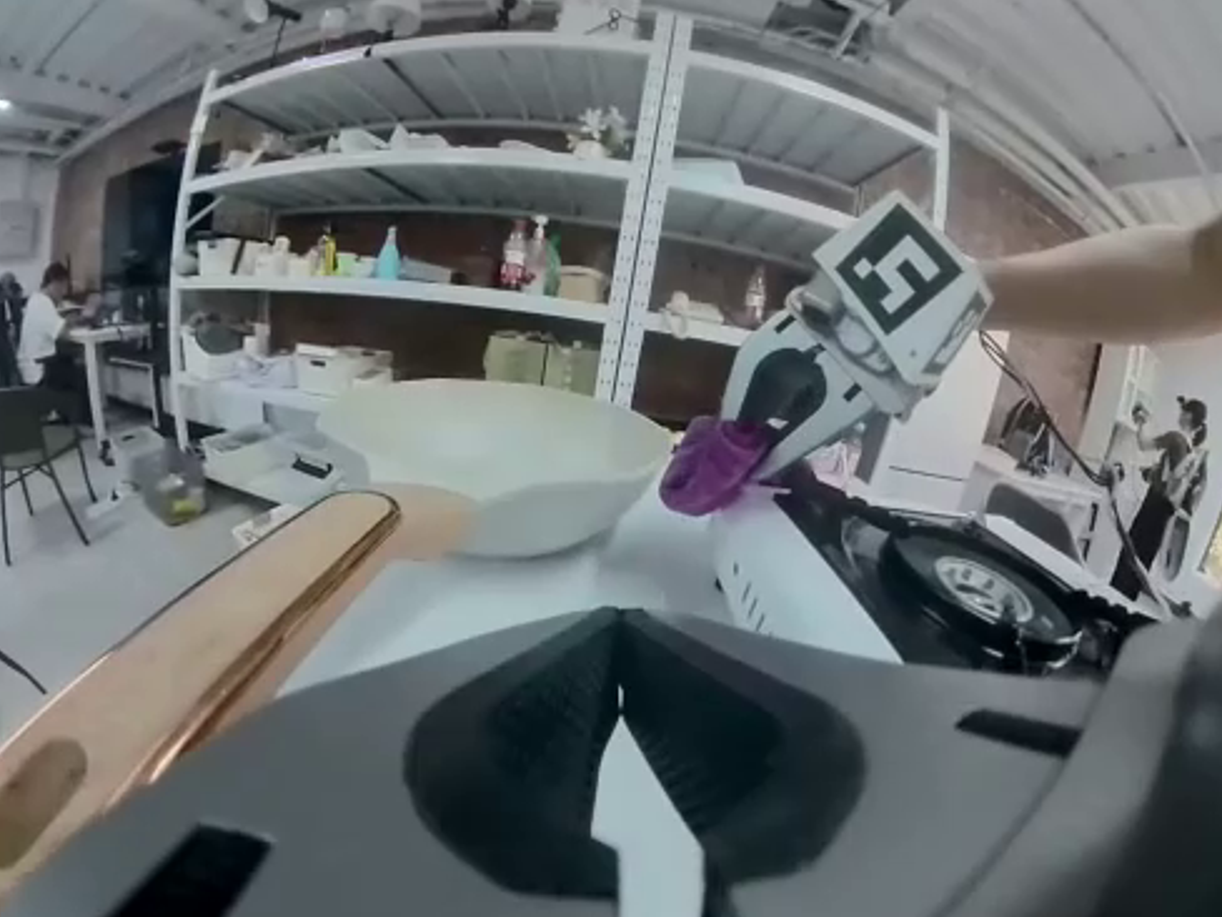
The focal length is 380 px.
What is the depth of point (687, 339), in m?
1.71
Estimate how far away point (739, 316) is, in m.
1.17
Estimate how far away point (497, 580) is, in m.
0.25
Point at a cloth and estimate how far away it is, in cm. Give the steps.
Pixel: (714, 462)
Opposite edges: (689, 515), (737, 421)
Size in the image = √((737 − 689)² + (515 − 421)²) = 106 px
Actual size ≈ 6.8 cm
Distance = focal length × actual size / size in the image = 380 × 6.8 / 106 = 24.4 cm
